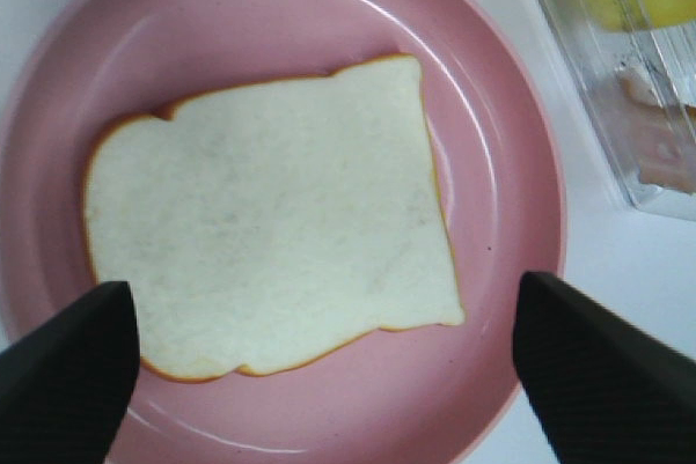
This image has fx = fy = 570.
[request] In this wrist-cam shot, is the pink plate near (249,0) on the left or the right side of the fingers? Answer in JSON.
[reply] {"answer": "left"}
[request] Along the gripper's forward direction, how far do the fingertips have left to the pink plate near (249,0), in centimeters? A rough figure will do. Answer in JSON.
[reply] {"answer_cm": 12}
